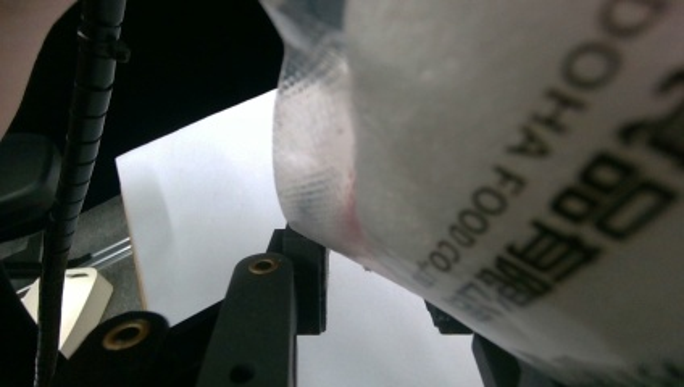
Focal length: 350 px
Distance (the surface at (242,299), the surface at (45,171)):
9 inches.
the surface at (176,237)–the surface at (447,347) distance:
8 inches.
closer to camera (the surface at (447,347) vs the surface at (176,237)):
The surface at (447,347).
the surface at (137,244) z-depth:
11 inches.
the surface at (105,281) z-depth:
43 inches.
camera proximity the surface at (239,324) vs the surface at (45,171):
The surface at (239,324).
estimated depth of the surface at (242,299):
3 inches.
